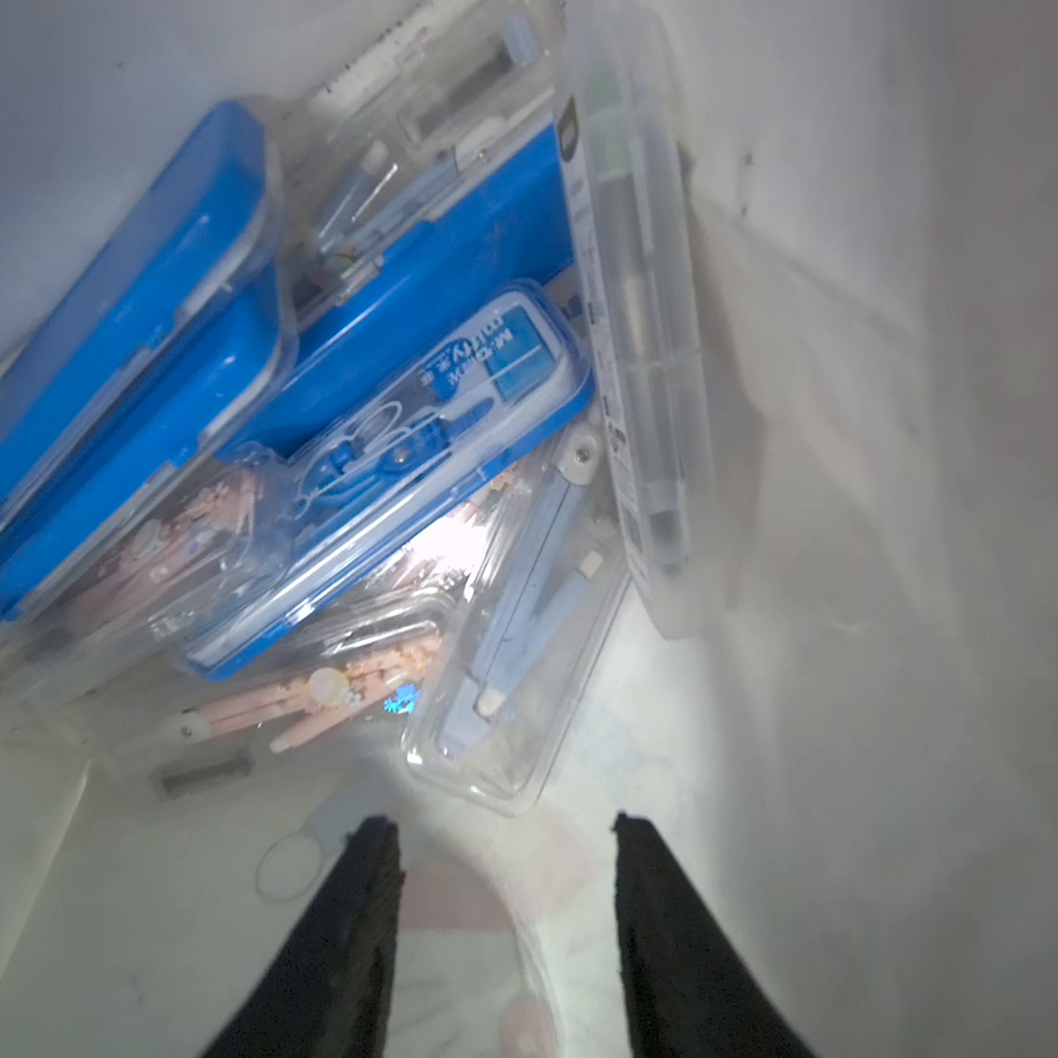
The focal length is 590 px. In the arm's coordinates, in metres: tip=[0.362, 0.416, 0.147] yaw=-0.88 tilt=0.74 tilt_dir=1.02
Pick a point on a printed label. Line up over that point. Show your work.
Printed label: pixel (399, 477)
Going straight down, the gripper lands at: (603, 760)
Offset right in the image ≈ -0.051 m
Offset up in the image ≈ 0.080 m
Image right, in the arm's axes = (cos(yaw), sin(yaw)) = (cos(-0.88), sin(-0.88)) = (0.637, -0.771)
Image up, in the arm's axes = (-sin(yaw), cos(yaw)) = (0.771, 0.637)
Move = offset right × image right + offset up × image up = -0.051 × (0.637, -0.771) + 0.080 × (0.771, 0.637) = (0.029, 0.090) m
Target = tip + move = (0.362, 0.416) + (0.029, 0.090) = (0.391, 0.506) m
Length of the move = √(0.029² + 0.090²) = 0.095 m
Lined up already (within 0.02 m)? 0.095 ≥ 0.02, so no
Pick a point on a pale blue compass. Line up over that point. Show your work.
Pale blue compass: pixel (518, 631)
Going straight down, the gripper lands at: (603, 760)
Offset right in the image ≈ -0.023 m
Offset up in the image ≈ 0.038 m
Image right, in the arm's axes = (cos(yaw), sin(yaw)) = (cos(-0.88), sin(-0.88)) = (0.637, -0.771)
Image up, in the arm's axes = (-sin(yaw), cos(yaw)) = (0.771, 0.637)
Move = offset right × image right + offset up × image up = -0.023 × (0.637, -0.771) + 0.038 × (0.771, 0.637) = (0.015, 0.042) m
Target = tip + move = (0.362, 0.416) + (0.015, 0.042) = (0.377, 0.458) m
Length of the move = √(0.015² + 0.042²) = 0.045 m
Lined up already (within 0.02 m)? 0.045 ≥ 0.02, so no
